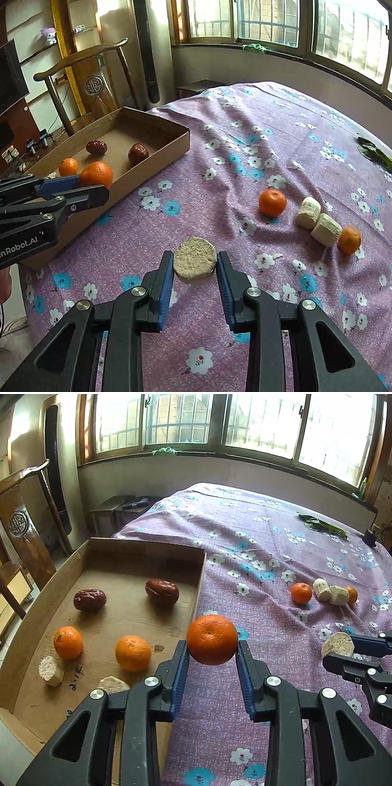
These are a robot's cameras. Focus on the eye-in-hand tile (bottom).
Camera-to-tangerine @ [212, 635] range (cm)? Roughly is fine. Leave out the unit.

11

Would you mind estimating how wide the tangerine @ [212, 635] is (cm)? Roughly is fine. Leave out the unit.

3

